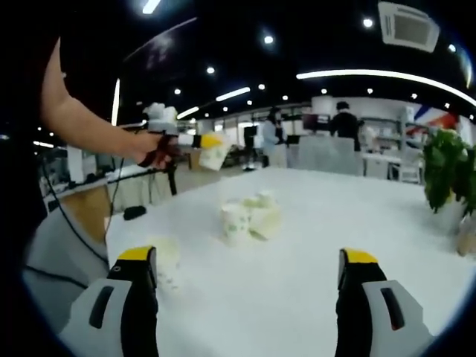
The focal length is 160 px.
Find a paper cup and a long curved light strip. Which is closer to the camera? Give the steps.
Paper cup: pixel (212, 158), depth ≈ 36.1 cm
Long curved light strip: pixel (336, 72), depth ≈ 241.8 cm
Compare the depths: 36.1 < 241.8
Closer to the camera: paper cup
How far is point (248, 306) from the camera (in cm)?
17.5
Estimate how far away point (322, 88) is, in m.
3.97
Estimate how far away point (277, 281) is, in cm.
22.1
